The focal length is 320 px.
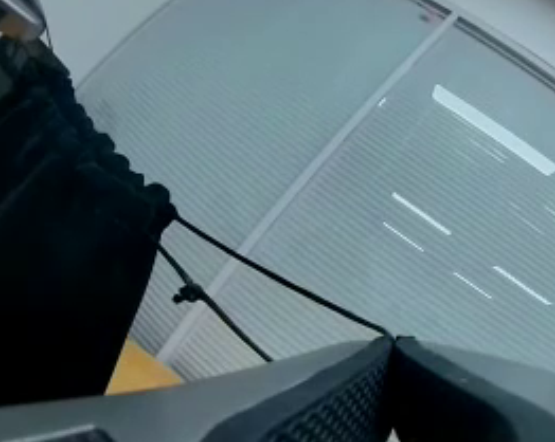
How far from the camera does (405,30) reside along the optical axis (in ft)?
3.426

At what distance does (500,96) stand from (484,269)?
650 mm

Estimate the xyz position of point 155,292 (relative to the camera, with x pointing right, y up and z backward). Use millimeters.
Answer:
(-388, -225, -1058)

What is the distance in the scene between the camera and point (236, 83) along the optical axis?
115.4 centimetres

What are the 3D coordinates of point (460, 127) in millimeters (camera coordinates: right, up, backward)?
(598, 313, -916)

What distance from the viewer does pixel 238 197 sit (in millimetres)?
1054

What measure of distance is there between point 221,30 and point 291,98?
474 mm

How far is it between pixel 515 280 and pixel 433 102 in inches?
26.23

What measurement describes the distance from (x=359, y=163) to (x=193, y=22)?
0.967 metres

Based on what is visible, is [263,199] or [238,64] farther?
[238,64]

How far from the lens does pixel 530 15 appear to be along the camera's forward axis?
90.5cm

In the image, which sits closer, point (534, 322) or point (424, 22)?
point (534, 322)

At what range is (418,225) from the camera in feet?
2.933

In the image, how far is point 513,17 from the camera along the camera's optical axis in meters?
0.924

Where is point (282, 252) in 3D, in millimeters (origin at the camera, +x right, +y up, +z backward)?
(14, -94, -982)

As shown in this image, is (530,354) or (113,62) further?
(113,62)

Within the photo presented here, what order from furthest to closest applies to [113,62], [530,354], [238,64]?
[113,62] > [238,64] > [530,354]

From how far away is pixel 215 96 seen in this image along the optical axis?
116.1cm

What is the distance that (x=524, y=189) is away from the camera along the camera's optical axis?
0.821 metres

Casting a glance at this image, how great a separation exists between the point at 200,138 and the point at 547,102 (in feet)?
4.248

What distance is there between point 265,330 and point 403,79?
94.7 cm

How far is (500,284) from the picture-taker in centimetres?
79.3

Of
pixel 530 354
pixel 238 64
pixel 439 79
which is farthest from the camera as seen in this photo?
pixel 238 64
